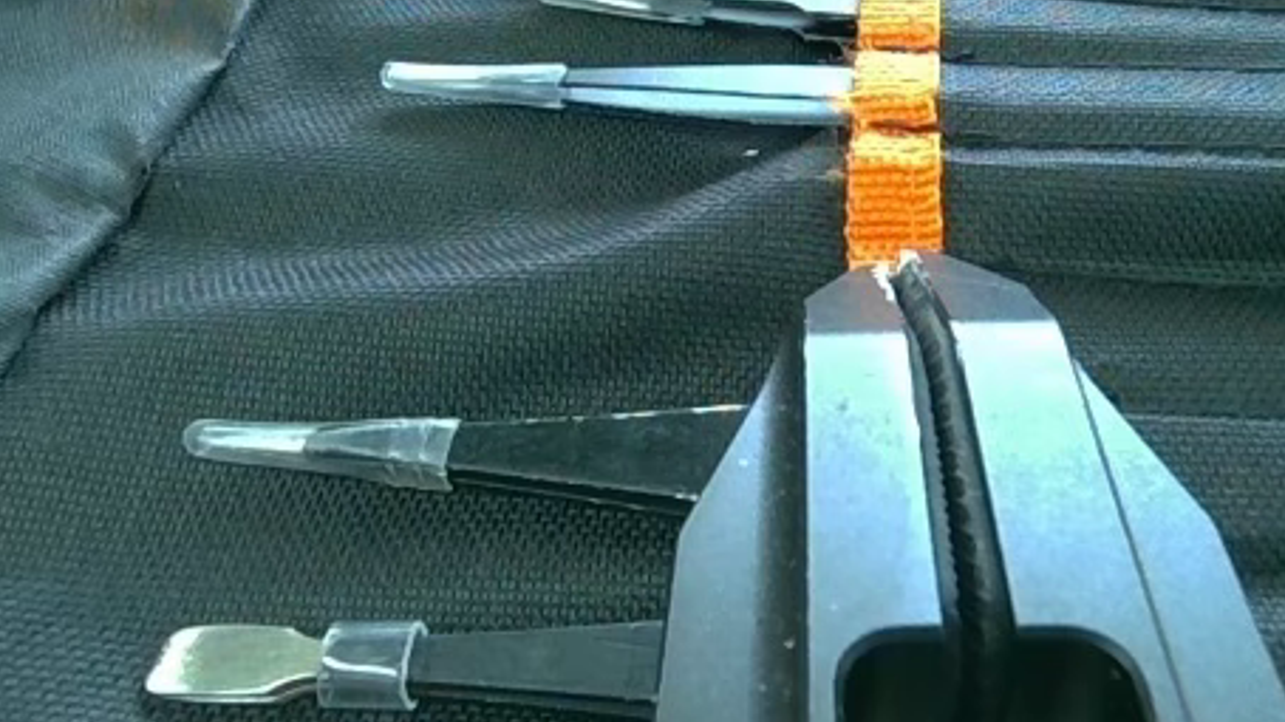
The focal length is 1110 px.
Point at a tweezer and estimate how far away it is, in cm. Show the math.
Position in the image: (788, 97)
Opposite edges: (400, 92), (847, 96)
Apparent size = √((847 - 400)² + (96 - 92)²) = 447 px
Real size ≈ 5.9 cm
Distance = focal length · real size / apparent size = 1110 · 5.9 / 447 = 14.7 cm
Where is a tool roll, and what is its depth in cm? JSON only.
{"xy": [1178, 86], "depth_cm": 13.1}
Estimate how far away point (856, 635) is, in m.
0.06
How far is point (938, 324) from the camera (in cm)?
8.4
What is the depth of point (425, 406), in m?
0.12
